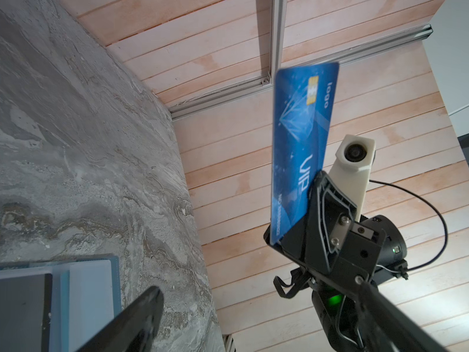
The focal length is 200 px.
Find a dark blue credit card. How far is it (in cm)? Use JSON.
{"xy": [305, 84], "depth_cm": 8.6}
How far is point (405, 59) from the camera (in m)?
0.714
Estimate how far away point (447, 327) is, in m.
0.628
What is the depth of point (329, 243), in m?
0.164
